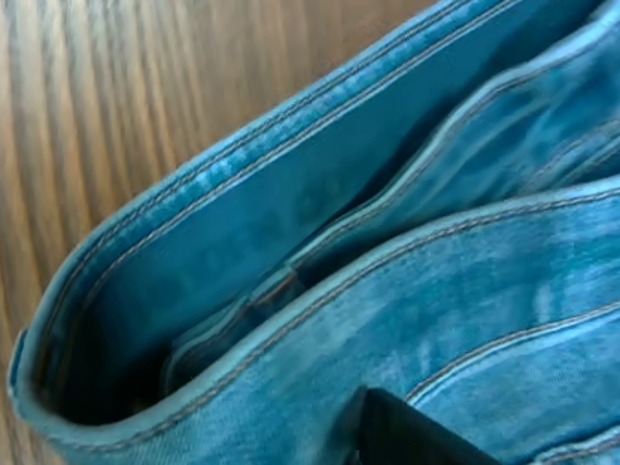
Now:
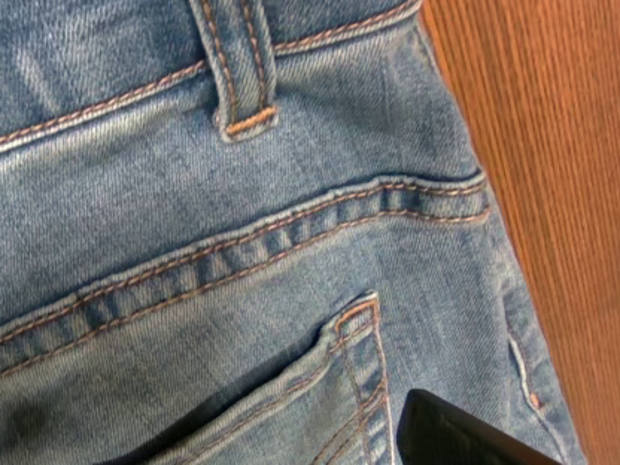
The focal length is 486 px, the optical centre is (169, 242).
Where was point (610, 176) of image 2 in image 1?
out of view
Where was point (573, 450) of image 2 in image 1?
out of view
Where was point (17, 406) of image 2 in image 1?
out of view
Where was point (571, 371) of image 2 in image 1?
out of view
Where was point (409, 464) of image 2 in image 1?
on the gripper
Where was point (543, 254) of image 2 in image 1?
out of view
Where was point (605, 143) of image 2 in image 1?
out of view
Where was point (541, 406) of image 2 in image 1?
out of view
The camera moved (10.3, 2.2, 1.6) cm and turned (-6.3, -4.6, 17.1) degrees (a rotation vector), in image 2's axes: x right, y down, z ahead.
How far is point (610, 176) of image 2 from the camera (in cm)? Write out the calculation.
Same point in image 1: out of view, so can't triangulate
Estimated depth ≈ 17.0 cm
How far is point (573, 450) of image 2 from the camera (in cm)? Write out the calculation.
Same point in image 1: out of view, so can't triangulate
Estimated depth ≈ 20.6 cm
